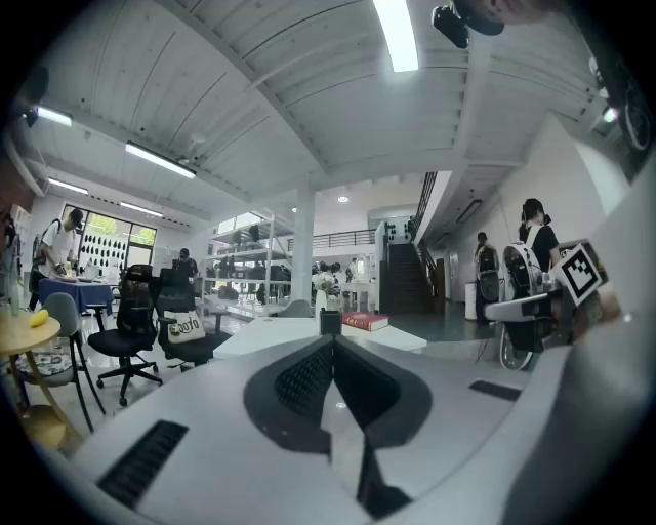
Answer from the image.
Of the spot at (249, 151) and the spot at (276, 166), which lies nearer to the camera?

spot at (249, 151)

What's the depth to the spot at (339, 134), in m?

1.72

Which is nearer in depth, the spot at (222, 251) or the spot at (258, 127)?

spot at (258, 127)

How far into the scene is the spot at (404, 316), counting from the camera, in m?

3.19

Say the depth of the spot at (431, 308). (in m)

3.47

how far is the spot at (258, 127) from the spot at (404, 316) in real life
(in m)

4.26

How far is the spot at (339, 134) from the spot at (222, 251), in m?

2.91

